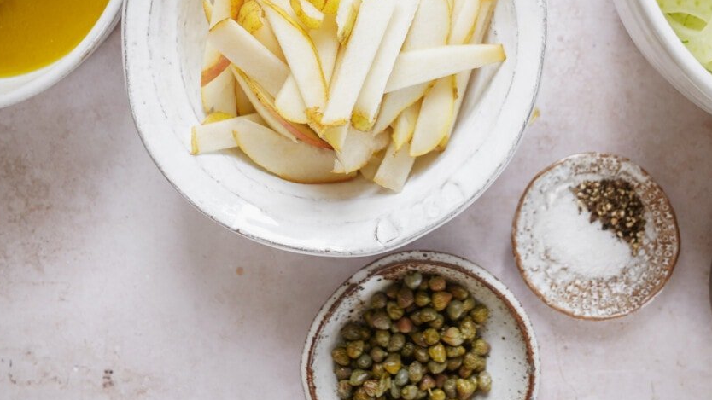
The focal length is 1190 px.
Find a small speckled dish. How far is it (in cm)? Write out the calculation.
Location: (592, 248)
Opposite edges: (525, 189), (657, 292)
Size in the image = √((657 - 525)² + (292 - 189)²) = 167 px
Physical size ≈ 7.6 cm
Depth = focal length · physical size / size in the image = 1190 · 7.6 / 167 = 54.2 cm
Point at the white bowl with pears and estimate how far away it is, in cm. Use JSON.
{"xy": [307, 14], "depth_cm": 43.3}
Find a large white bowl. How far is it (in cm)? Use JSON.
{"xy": [183, 29], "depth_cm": 47.5}
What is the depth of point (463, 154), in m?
0.463
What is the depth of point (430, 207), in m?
0.458
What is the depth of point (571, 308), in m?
0.538
